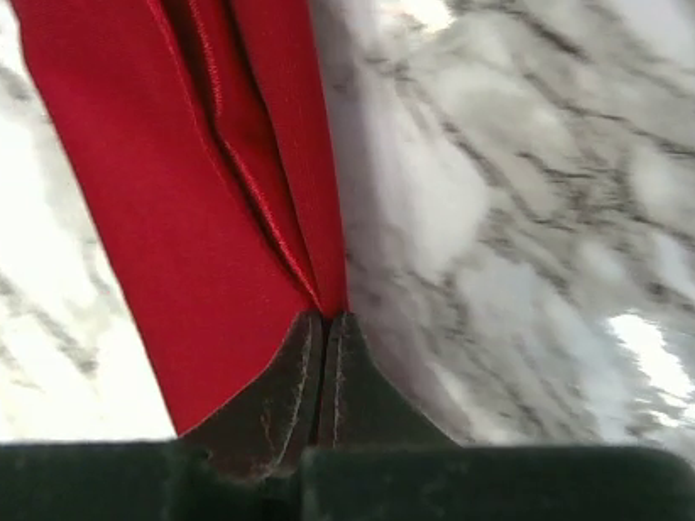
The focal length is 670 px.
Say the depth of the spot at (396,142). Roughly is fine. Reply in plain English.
In this image, the depth of the spot at (396,142) is roughly 14 centimetres.

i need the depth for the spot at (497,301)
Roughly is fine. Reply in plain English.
The spot at (497,301) is at a depth of 15 centimetres.

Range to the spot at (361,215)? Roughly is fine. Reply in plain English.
The camera sees the spot at (361,215) at a depth of 15 centimetres.

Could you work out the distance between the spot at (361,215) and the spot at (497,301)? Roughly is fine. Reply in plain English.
A straight line from the spot at (361,215) to the spot at (497,301) would be 4 centimetres long.

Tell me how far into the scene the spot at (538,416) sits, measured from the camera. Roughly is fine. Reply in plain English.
By my estimate, the spot at (538,416) is 16 centimetres from the camera.

